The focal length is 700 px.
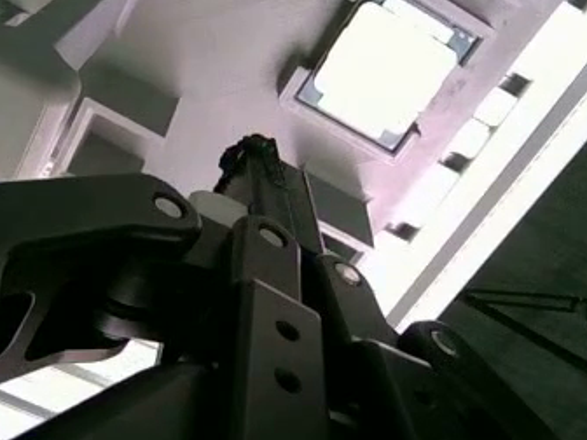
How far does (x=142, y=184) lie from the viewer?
11.8 centimetres

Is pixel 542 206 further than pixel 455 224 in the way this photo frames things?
Yes

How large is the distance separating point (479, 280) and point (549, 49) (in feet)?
3.65

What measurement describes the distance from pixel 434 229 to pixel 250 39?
0.12m

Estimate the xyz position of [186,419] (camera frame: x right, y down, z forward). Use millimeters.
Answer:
(-13, 24, 81)

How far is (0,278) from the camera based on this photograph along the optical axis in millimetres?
82

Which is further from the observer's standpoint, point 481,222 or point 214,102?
point 481,222

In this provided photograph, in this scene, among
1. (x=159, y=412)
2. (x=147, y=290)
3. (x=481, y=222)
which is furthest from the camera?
(x=481, y=222)

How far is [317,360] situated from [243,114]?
209 mm

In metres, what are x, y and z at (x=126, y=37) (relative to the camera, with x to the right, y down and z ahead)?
(-0.067, -0.074, 0.274)

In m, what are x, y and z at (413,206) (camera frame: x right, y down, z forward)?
(0.054, -0.006, 0.323)

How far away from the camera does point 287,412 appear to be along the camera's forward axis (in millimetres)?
80

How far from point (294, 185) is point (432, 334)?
5.3cm

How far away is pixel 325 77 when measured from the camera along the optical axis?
0.883 ft

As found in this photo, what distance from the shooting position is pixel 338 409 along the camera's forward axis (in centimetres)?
10.3

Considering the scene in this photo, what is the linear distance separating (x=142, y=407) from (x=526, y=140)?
0.864 ft

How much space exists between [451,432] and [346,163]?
0.722ft

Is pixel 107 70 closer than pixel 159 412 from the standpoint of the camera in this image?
No

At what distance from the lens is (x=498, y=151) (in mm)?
310

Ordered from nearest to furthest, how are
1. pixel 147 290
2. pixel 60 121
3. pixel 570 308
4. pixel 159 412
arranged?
pixel 159 412 → pixel 147 290 → pixel 60 121 → pixel 570 308

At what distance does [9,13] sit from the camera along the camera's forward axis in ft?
0.85

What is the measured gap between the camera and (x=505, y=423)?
0.11 metres

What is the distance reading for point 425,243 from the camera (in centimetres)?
33.3
